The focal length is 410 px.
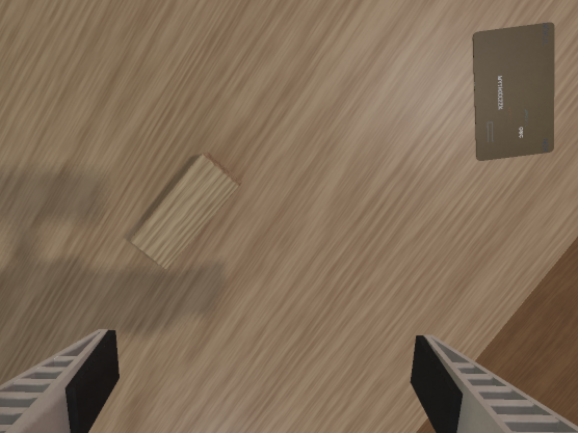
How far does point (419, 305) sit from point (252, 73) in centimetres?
20.9

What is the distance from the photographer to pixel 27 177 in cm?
28.5

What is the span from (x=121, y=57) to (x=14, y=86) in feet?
0.249

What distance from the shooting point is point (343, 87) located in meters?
0.282

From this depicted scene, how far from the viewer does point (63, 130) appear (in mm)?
280

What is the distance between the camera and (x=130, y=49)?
10.70 inches

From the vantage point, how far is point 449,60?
282mm

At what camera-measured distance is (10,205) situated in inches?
11.33

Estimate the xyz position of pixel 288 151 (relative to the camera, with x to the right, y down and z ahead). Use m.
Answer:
(0.000, -0.046, 0.289)

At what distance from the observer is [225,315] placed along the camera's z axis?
12.18 inches

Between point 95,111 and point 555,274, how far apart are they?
1243 millimetres

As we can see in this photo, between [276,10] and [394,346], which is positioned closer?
[276,10]

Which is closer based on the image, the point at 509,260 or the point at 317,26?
the point at 317,26

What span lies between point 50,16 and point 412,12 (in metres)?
0.238

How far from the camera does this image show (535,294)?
1155 millimetres

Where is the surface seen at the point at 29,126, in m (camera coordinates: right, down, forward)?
(-0.179, -0.062, 0.278)
